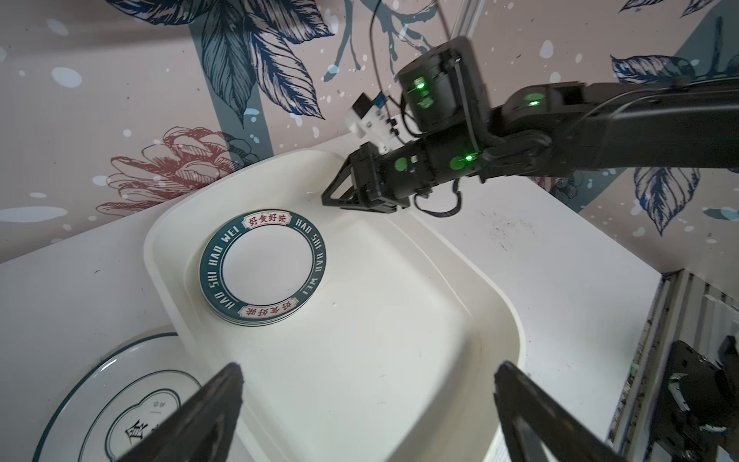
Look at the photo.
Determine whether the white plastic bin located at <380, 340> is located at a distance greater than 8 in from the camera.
Yep
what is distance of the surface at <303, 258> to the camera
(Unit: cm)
42.9 cm
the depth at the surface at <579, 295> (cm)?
48.7 cm
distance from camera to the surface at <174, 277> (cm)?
34.9 cm
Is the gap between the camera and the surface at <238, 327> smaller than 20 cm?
Nope
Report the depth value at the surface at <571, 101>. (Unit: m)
0.225 m
